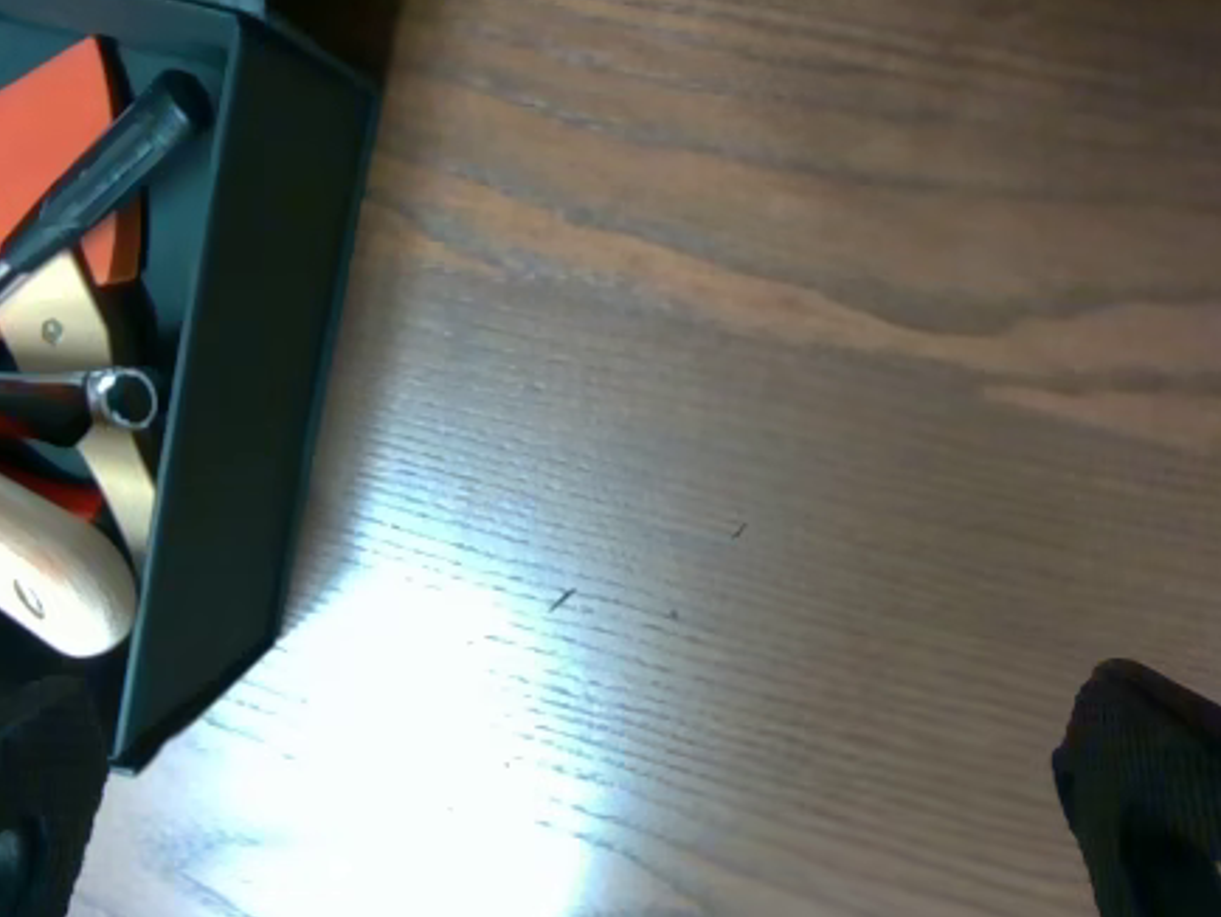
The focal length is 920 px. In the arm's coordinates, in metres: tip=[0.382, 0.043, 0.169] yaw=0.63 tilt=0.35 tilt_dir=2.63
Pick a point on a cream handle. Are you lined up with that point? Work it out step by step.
Cream handle: pixel (32, 558)
Spot straight below the gripper: (621, 468)
Gap right in the image ≈ -0.134 m
Gap up in the image ≈ -0.012 m
Image right, in the arm's axes = (cos(yaw), sin(yaw)) = (cos(0.63), sin(0.63)) = (0.808, 0.589)
Image up, in the arm's axes = (-sin(yaw), cos(yaw)) = (-0.589, 0.808)
Move = gap right · image right + gap up · image up = -0.134 · (0.808, 0.589) + (-0.012) · (-0.589, 0.808) = (-0.101, -0.089) m
Goal = tip + move = (0.382, 0.043) + (-0.101, -0.089) = (0.281, -0.046) m
Distance to move = √((-0.101)² + (-0.089)²) = 0.135 m
Lined up (within 0.02 m)? 0.135 ≥ 0.02, so no
